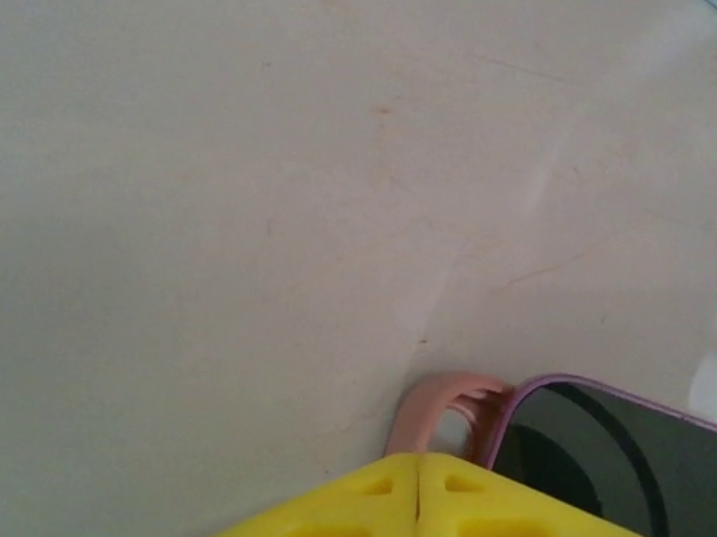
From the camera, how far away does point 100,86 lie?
0.09 metres

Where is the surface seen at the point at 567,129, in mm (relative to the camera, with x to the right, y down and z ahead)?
(49, -33, 137)

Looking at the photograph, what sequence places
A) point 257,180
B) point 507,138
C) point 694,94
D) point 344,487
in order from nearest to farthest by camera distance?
1. point 344,487
2. point 257,180
3. point 507,138
4. point 694,94

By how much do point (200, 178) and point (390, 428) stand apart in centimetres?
5.6

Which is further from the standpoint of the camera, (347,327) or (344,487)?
(347,327)

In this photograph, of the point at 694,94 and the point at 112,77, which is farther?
the point at 694,94

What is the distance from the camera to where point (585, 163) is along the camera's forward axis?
0.14 meters

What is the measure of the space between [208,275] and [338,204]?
0.087 ft

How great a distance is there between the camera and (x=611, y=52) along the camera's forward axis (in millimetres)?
145

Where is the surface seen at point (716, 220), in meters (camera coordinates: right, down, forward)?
(0.102, -0.014, 0.164)

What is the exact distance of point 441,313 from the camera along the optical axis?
120 mm

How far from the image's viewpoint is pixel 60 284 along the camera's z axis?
0.295 feet

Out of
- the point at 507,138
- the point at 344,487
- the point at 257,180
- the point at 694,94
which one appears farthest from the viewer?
the point at 694,94

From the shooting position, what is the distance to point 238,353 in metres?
0.10

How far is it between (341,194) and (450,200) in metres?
0.02

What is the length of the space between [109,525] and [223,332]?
3.2 cm

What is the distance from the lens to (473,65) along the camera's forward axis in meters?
0.12

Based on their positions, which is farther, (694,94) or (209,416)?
(694,94)

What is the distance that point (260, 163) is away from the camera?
0.10 m

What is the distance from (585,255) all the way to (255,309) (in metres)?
0.08

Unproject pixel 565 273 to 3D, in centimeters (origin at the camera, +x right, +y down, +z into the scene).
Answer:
(4.8, 0.1, 13.6)

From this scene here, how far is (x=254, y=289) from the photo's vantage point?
103 millimetres
